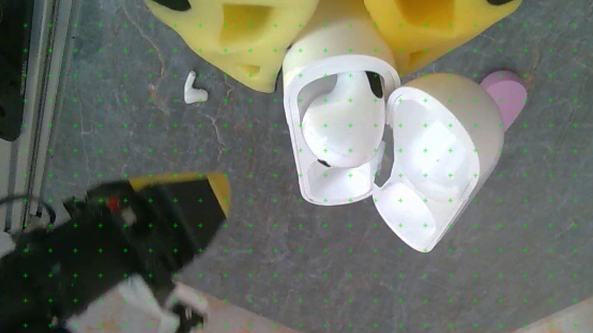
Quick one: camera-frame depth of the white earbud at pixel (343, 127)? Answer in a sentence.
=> The white earbud at pixel (343, 127) sits about 2.9 inches away.
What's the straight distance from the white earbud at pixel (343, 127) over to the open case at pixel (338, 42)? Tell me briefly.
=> Approximately 0.5 inches.
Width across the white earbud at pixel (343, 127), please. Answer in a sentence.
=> That'd be about 0.6 inches.
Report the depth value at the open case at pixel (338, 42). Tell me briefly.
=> Close to 2.7 inches.
